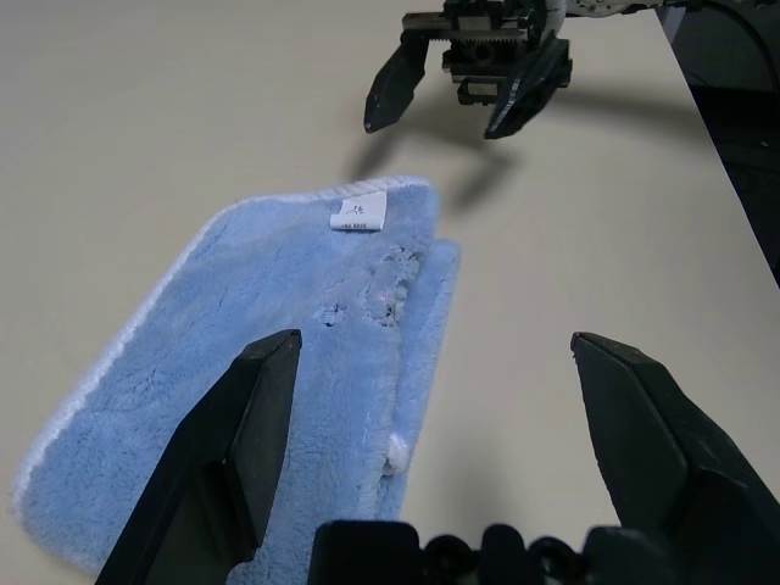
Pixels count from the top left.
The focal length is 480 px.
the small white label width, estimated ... 26 millimetres.
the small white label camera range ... 263 millimetres.
